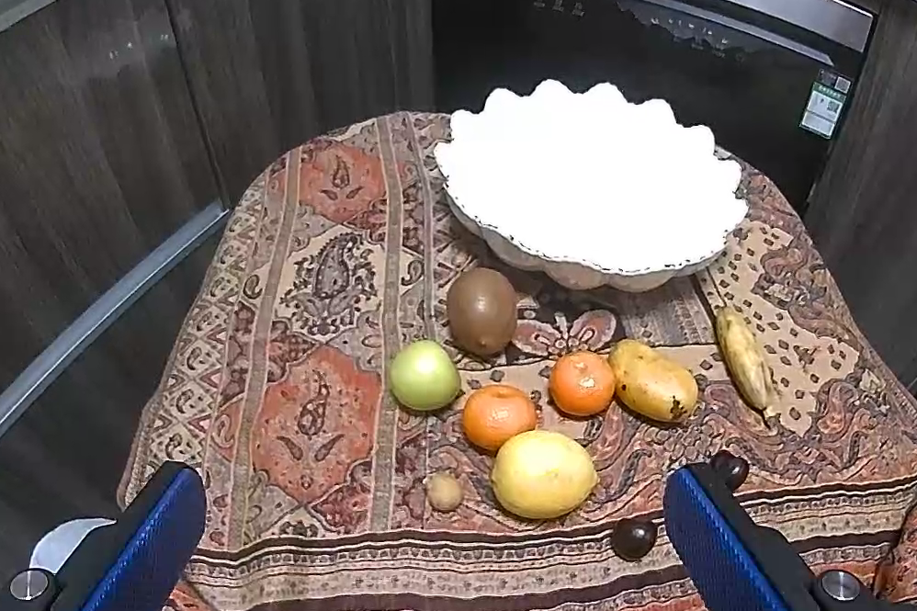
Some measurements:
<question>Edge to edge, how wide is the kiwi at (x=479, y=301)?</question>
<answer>4.9 cm</answer>
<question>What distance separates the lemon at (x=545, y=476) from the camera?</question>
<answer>31.0 cm</answer>
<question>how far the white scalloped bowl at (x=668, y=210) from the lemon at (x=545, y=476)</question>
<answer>32.5 cm</answer>
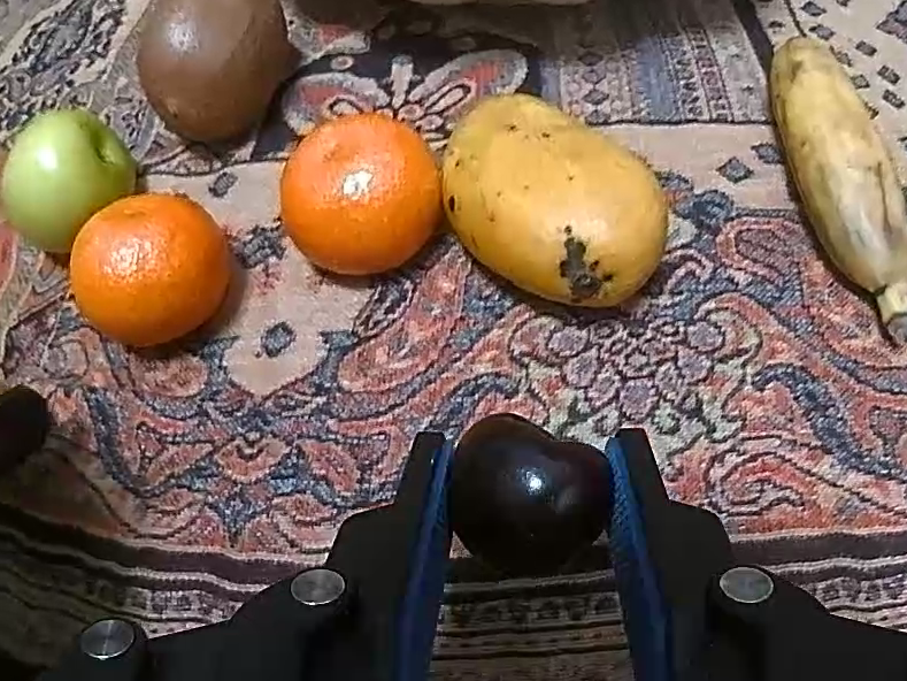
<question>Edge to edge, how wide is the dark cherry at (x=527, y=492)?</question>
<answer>2.6 cm</answer>
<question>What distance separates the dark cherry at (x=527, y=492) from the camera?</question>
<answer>10.4 cm</answer>
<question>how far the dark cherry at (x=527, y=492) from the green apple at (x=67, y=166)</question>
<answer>18.0 cm</answer>
